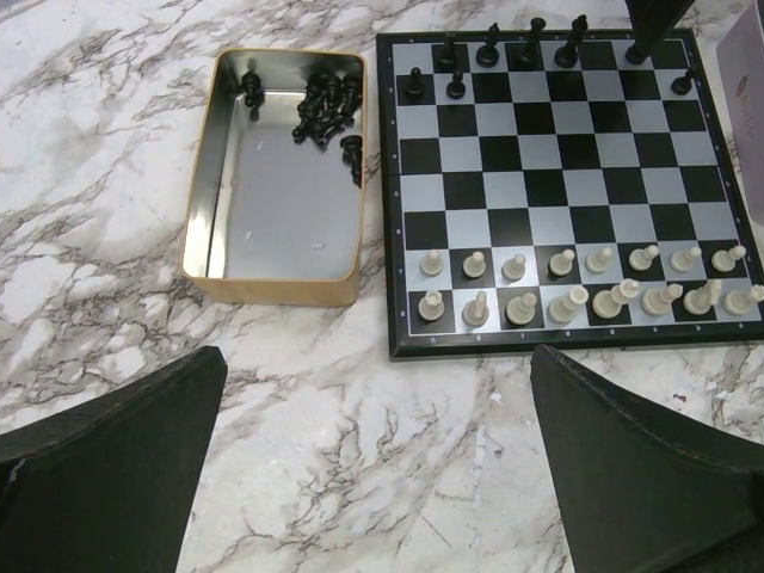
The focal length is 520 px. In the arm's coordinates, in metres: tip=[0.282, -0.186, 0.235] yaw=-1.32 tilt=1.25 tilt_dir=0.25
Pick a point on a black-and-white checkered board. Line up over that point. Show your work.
Black-and-white checkered board: pixel (570, 160)
Where the gripper would land: (386, 439)
Offset right in the picture: about 0.144 m
Offset up in the picture: about 0.210 m
Picture right, in the arm's axes = (cos(yaw), sin(yaw)) = (cos(-1.32), sin(-1.32)) = (0.248, -0.969)
Picture up, in the arm's axes = (-sin(yaw), cos(yaw)) = (0.969, 0.248)
Move = offset right * picture right + offset up * picture up = 0.144 * (0.248, -0.969) + 0.210 * (0.969, 0.248) = (0.239, -0.087) m
Goal = tip + move = (0.282, -0.186) + (0.239, -0.087) = (0.521, -0.273) m
Length of the move = sqrt(0.239^2 + (-0.087)^2) = 0.254 m
Lined up before moving (within 0.02 m)? 0.254 >= 0.02, so no
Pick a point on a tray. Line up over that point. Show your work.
Tray: pixel (271, 250)
Where the gripper would land: (386, 439)
Offset right in the picture: about -0.087 m
Offset up in the picture: about 0.138 m
Picture right, in the arm's axes = (cos(yaw), sin(yaw)) = (cos(-1.32), sin(-1.32)) = (0.248, -0.969)
Picture up, in the arm's axes = (-sin(yaw), cos(yaw)) = (0.969, 0.248)
Move = offset right * picture right + offset up * picture up = -0.087 * (0.248, -0.969) + 0.138 * (0.969, 0.248) = (0.112, 0.119) m
Goal = tip + move = (0.282, -0.186) + (0.112, 0.119) = (0.394, -0.067) m
Length of the move = sqrt(0.112^2 + 0.119^2) = 0.163 m
Lined up before moving (within 0.02 m)? 0.163 >= 0.02, so no
